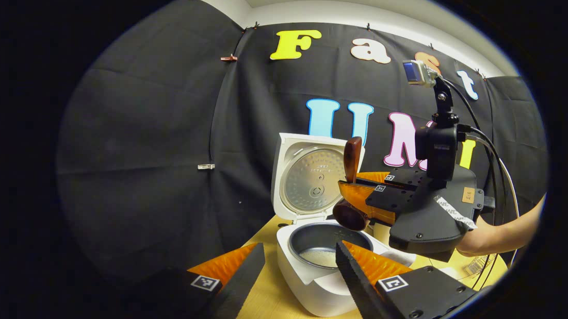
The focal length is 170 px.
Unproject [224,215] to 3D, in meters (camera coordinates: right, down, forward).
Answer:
(-0.347, 0.356, 0.855)

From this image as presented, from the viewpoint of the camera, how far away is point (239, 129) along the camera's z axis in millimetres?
858

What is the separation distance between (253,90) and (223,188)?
0.630 m

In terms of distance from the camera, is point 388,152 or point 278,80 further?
point 278,80

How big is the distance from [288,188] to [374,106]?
2.096 feet

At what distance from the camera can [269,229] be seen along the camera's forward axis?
629mm

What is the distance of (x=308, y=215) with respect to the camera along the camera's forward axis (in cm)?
43.6

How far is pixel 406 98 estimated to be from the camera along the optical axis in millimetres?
621

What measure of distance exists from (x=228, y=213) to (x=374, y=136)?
2.951 feet

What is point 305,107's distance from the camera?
77.3cm

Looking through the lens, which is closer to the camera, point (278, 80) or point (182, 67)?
point (182, 67)

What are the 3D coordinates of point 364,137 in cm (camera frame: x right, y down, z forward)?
(38.0, -12.2, 70.7)

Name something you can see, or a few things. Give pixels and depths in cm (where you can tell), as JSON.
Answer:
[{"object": "wooden spoon", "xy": [352, 158]}, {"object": "white rice cooker", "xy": [324, 290], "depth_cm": 16.3}, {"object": "little white rice", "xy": [321, 257], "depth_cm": 37.9}]

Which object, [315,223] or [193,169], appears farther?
[193,169]

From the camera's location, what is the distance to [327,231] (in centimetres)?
42.3

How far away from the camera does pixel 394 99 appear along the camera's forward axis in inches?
25.40

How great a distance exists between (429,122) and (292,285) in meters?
0.981

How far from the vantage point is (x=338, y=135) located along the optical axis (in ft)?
2.434
